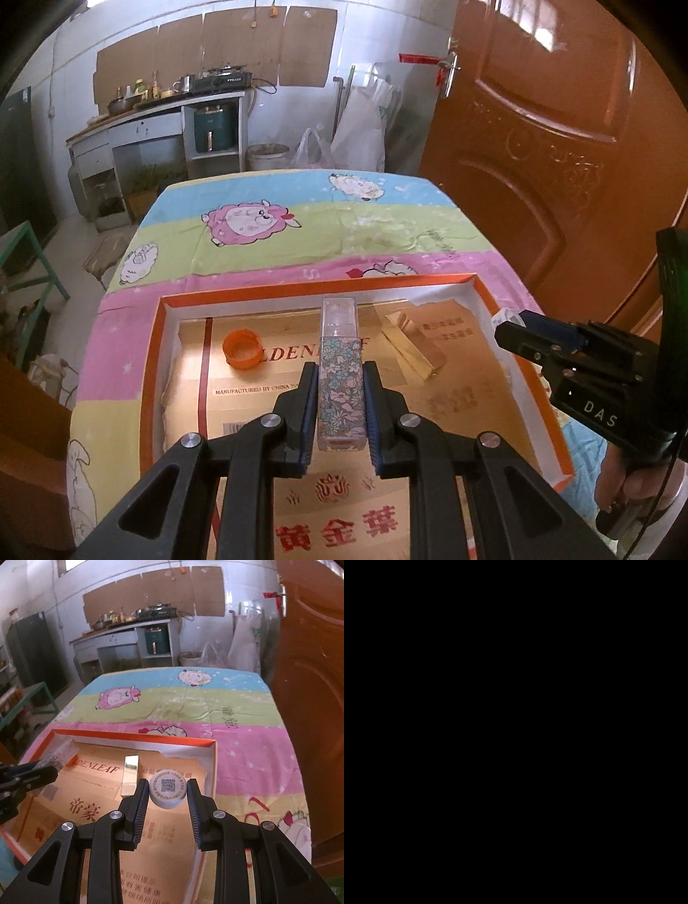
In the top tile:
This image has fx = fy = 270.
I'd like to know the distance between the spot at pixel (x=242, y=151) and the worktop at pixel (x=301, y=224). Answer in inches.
I get 52.5 in.
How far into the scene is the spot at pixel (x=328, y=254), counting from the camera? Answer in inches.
About 11.3 in.
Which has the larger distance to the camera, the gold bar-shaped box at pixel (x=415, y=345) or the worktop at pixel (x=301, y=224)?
The worktop is deeper.
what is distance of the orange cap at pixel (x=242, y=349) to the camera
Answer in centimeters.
Around 19.0 cm.
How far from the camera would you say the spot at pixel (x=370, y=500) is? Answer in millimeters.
About 134 mm from the camera.
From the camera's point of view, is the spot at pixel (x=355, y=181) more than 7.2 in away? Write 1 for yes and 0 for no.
1
